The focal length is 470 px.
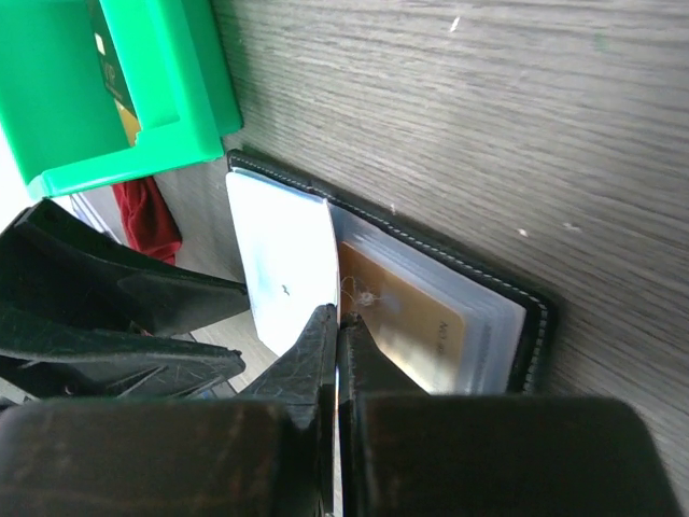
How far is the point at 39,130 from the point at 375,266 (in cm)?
24.3

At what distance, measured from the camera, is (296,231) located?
0.181 meters

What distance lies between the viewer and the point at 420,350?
0.145 m

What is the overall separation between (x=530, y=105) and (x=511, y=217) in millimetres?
26

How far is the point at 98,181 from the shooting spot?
6.79 inches

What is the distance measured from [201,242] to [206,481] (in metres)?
0.288

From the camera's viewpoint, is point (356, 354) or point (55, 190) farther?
point (55, 190)

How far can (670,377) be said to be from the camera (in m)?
0.094

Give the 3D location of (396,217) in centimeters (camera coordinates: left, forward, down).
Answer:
(-1.6, 14.6, -1.3)

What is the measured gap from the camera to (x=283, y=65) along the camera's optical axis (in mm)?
167

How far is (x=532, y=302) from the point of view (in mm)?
111

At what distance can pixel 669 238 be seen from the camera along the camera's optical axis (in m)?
0.086

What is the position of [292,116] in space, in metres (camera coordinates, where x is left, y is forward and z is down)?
(0.019, 0.173, -0.052)

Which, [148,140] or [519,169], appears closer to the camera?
[519,169]

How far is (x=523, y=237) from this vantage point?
4.39 inches

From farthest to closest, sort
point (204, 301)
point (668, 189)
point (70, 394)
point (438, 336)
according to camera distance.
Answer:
point (204, 301) > point (70, 394) > point (438, 336) > point (668, 189)

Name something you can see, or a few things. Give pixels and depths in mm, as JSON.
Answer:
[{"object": "orange-gold card", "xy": [404, 322], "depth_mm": 148}]

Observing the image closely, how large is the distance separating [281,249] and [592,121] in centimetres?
13.2
